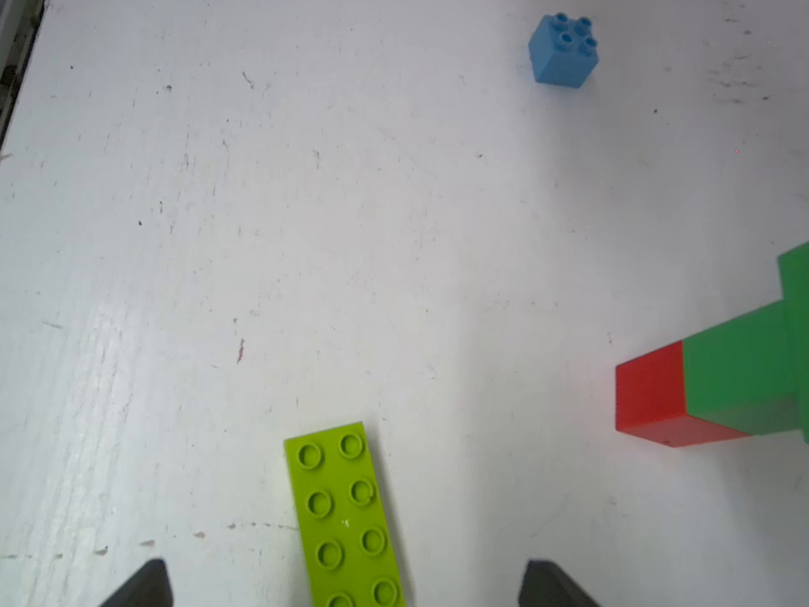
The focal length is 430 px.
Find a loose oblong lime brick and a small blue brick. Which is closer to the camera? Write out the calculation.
Loose oblong lime brick: at (344, 524), depth ≈ 15.7 cm
Small blue brick: at (563, 52), depth ≈ 26.1 cm
Comparison: 15.7 < 26.1
Answer: loose oblong lime brick
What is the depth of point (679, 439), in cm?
20.0
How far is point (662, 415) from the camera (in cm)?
18.6
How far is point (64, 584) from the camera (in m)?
0.153
